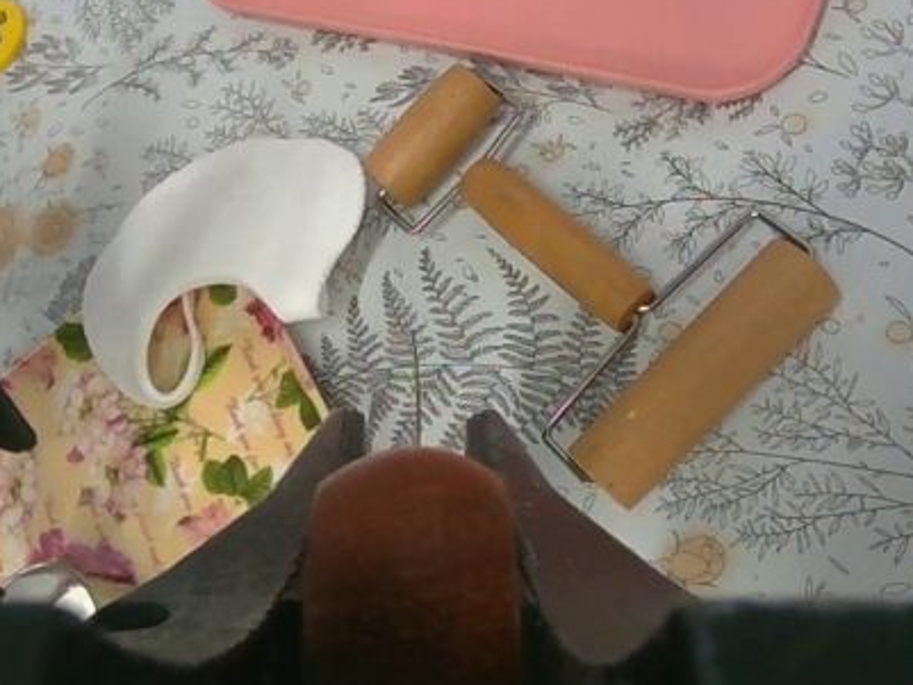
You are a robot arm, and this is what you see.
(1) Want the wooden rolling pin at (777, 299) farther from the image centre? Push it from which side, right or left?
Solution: Left
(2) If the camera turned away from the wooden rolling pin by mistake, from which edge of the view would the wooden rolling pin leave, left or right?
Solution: Right
